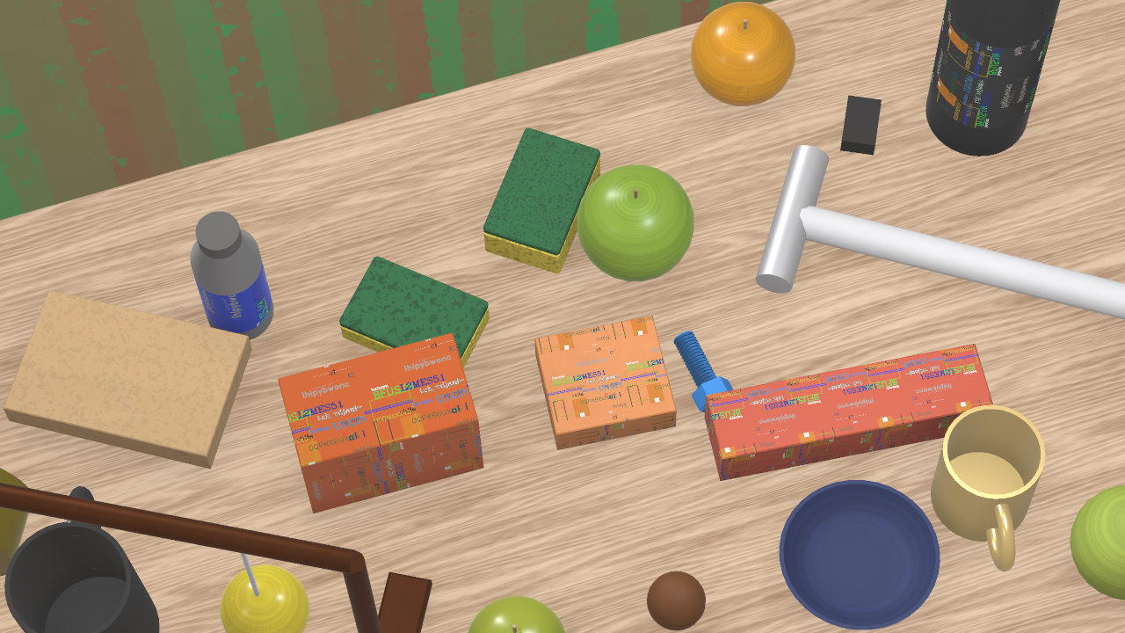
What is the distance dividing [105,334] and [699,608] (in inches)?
18.37

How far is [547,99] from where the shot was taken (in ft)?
6.602

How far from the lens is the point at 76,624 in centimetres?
172.5

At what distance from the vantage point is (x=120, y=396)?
188.5cm

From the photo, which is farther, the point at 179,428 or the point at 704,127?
the point at 704,127

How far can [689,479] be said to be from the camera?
1.875 metres

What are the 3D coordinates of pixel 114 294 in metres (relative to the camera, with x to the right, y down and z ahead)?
(-0.324, -0.016, 1.947)

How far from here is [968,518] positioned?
1820 millimetres

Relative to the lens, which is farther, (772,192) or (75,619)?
(772,192)

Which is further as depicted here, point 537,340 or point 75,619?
point 537,340

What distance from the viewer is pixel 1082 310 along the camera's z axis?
1.927 meters

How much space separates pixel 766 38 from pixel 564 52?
491 mm

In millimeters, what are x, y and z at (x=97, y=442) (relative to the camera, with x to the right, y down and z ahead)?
(-328, 89, 1895)

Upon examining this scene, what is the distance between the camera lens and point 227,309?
6.169ft

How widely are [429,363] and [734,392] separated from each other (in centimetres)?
21.3

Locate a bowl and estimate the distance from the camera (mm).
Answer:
(860,555), 1843 mm

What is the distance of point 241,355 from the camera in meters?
1.898

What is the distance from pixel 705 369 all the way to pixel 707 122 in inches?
8.36
